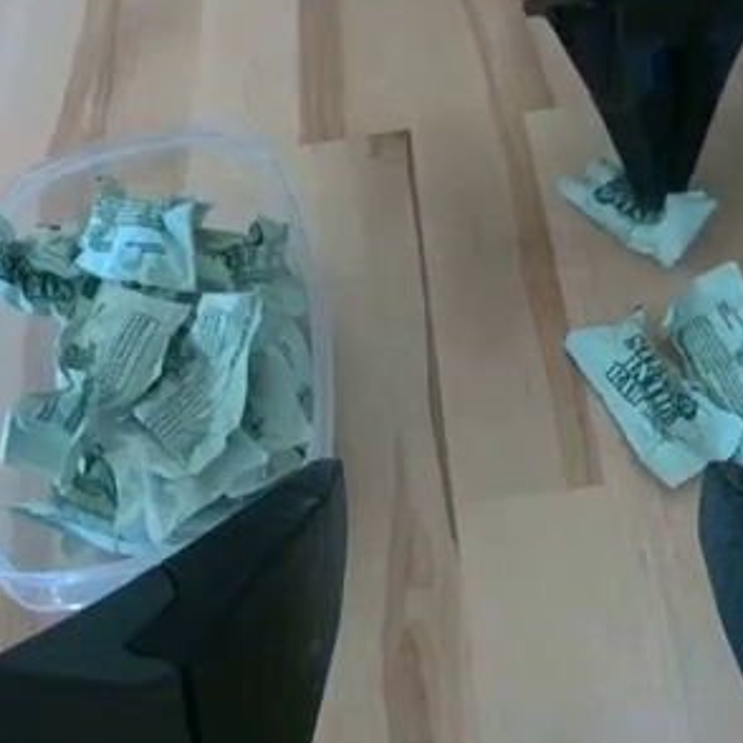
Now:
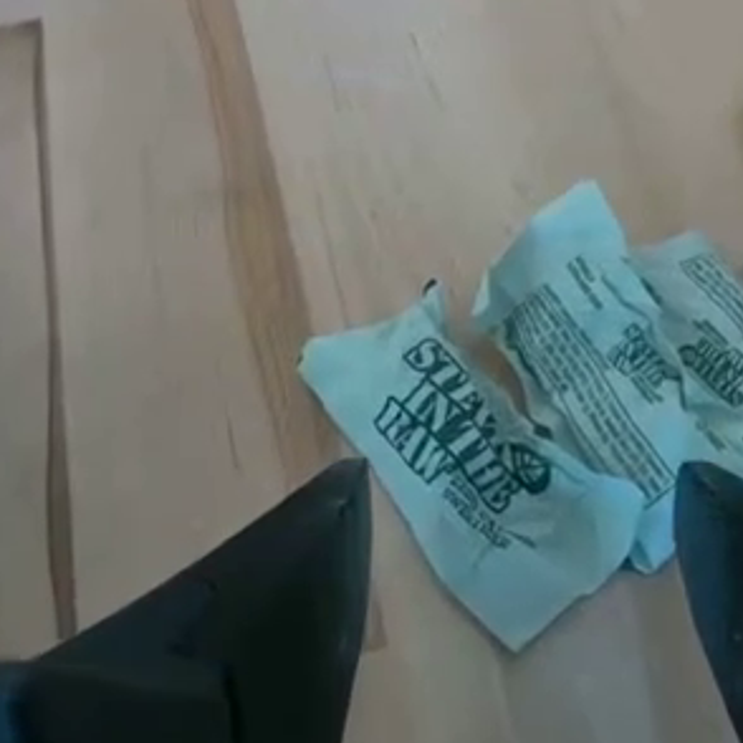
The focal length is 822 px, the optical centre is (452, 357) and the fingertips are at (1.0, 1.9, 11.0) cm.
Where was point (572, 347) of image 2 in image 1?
[714, 348]
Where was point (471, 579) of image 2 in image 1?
[651, 455]
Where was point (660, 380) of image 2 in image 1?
out of view
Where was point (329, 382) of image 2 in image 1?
[581, 352]
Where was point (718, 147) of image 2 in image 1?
out of view
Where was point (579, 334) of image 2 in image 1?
[719, 342]
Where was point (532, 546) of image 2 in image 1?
[685, 443]
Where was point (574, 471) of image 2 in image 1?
[710, 409]
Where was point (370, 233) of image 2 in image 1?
[604, 275]
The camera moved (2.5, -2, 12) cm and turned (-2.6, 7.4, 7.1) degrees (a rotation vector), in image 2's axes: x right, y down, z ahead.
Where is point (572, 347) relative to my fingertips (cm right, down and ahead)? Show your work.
Same point in image 1: (714, 348)
Lens distortion: small
With the camera's turn undone = (714, 348) rotated by (2.6, -7.4, -7.1) degrees = (597, 287)
Shift in y = 287 - 347 = -60 px
Pixels from centre = 287 - 357 = -70 px
Depth = (focal length × move down - pixels from centre × move ahead) / shift = (822 × (-2) - (-70) × 12) / (-60) = (-1644 - (-840)) / (-60) = -804 / (-60) = 13.4 cm
Right of the camera = (x - centre x) × depth / focal length = (572 - 452) × 13.4 / 822 = 2.0 cm
Down from the camera = (y - centre y) × depth / focal length = (347 - 357) × 13.4 / 822 = -0.2 cm
Offset = (right, down, depth) - fingertips = (2.0, -0.2, 13.4) - (1.0, 1.9, 11.0) = (1.0, -2.1, 2.4) cm
Between the fingers? no
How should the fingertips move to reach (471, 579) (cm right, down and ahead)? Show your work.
Same point in image 1: (651, 455)
Lens distortion: small
With the camera's turn undone = (651, 455) rotated by (2.6, -7.4, -7.1) degrees = (549, 397)
Shift in y = 397 - 579 = -182 px
Pixels from centre = 397 - 357 = 40 px
Depth = (focal length × move down - pixels from centre × move ahead) / shift = (822 × (-2) - 40 × 12) / (-182) = (-1644 - 480) / (-182) = -2124 / (-182) = 11.7 cm
Right of the camera = (x - centre x) × depth / focal length = (471 - 452) × 11.7 / 822 = 0.3 cm
Down from the camera = (y - centre y) × depth / focal length = (579 - 357) × 11.7 / 822 = 3.2 cm
Offset = (right, down, depth) - fingertips = (0.3, 3.2, 11.7) - (1.0, 1.9, 11.0) = (-0.7, 1.3, 0.7) cm
Between the fingers? maybe
